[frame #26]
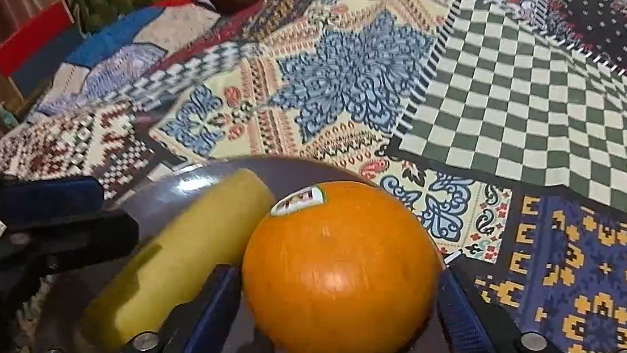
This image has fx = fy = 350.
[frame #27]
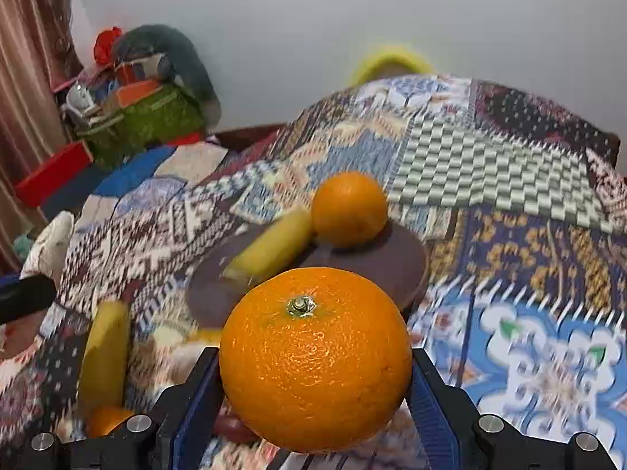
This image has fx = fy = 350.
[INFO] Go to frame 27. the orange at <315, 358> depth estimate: 91 mm
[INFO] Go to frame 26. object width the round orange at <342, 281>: 63 mm
